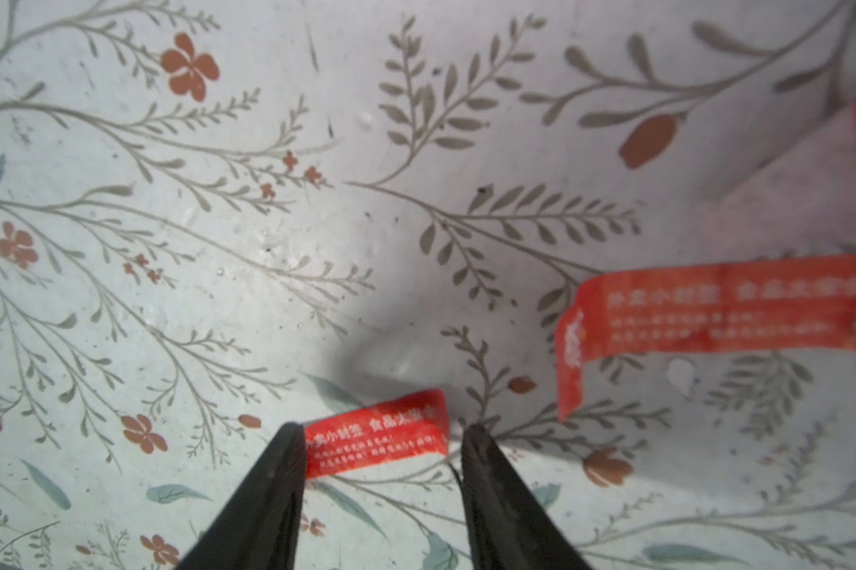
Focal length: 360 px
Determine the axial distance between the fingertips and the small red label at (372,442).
1 centimeter
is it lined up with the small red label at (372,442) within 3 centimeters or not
Yep
